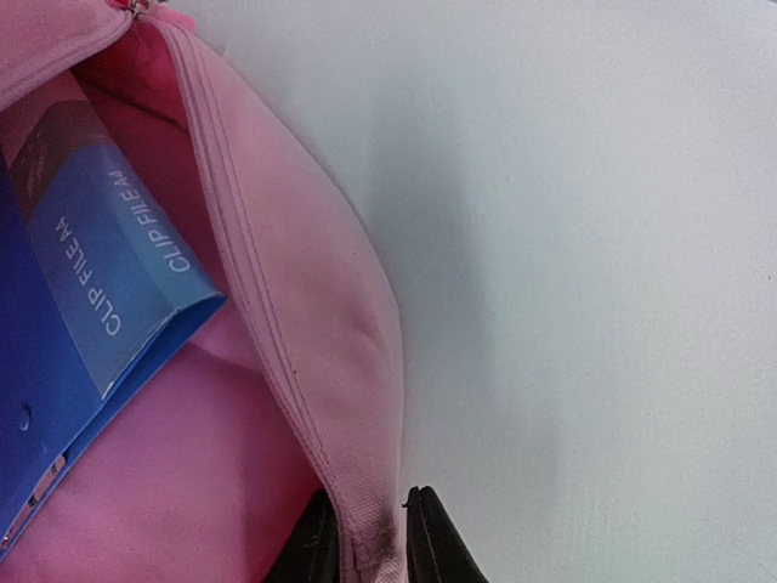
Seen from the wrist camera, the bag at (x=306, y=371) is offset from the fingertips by 1.9 cm to the left.
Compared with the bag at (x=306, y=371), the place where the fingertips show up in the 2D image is lower.
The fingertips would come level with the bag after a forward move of 1.5 cm.
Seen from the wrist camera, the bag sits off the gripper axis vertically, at 2.9 cm up.
